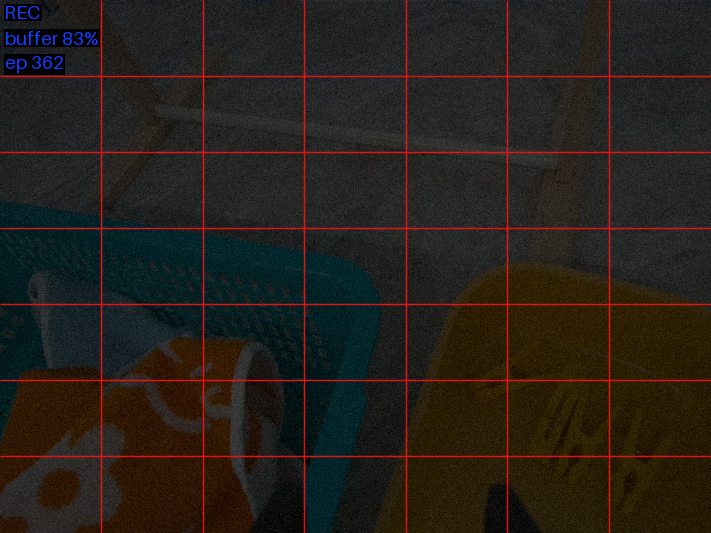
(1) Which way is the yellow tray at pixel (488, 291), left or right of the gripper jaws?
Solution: Right.
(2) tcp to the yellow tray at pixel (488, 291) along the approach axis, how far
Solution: Estimated 179 millimetres.
